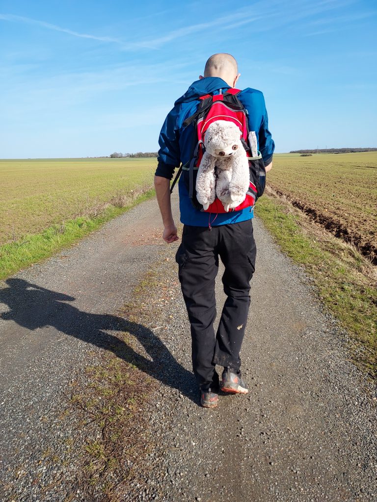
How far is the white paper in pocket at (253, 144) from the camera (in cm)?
228.3
